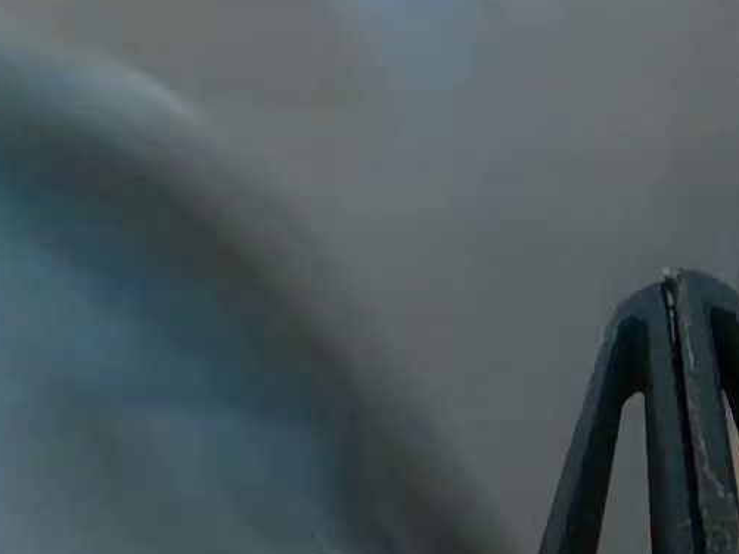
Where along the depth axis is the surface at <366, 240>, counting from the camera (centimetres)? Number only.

30.9

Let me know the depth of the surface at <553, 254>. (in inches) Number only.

11.2

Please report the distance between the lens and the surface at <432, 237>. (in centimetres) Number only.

30.3

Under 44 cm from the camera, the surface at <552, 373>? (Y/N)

Y

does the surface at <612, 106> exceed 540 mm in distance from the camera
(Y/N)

N

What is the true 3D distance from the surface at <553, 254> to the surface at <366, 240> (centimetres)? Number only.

6.0

